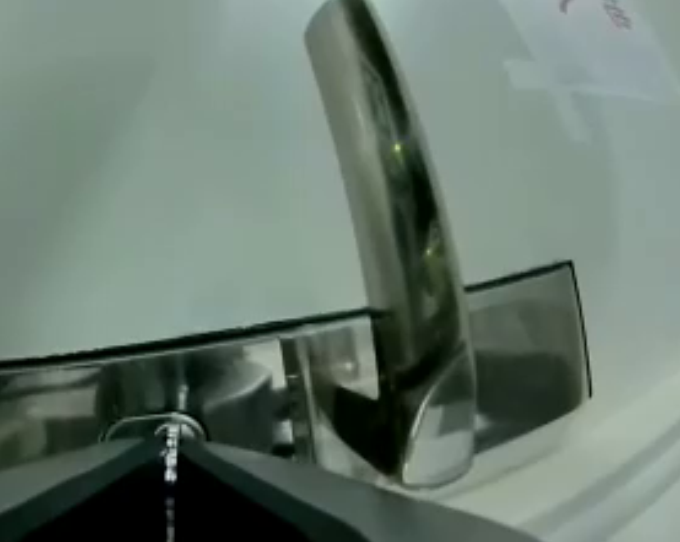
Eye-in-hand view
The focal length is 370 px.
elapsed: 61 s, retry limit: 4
Estimate how far the handle near (394, 241) lies from the long lock plate near (47, 400) in the physical scene. (Unit: cm) A rough figure will do. Just the number.
Answer:
13
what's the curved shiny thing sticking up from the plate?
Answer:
It's a lever handle.
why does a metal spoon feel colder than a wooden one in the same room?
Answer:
Metal conducts heat away from your hand faster than wood does.
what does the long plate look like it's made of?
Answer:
It looks like polished metal.
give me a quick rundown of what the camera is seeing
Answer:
It's a close-up of a pale surface, likely a door, with a shiny lever handle on a long plate. The dark gripper comes in from the bottom, with something small and silver between its jaws. Part of a white sheet with red marks shows at the top right.
Which one is closer up, the point at (77, 40) or the long lock plate near (47, 400)?
Answer:
long lock plate near (47, 400)
what is distance between the point at (403, 180) and the point at (77, 40)
(Unit: cm) A rough figure will do. Just the number.
Answer:
17
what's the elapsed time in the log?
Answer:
61 s
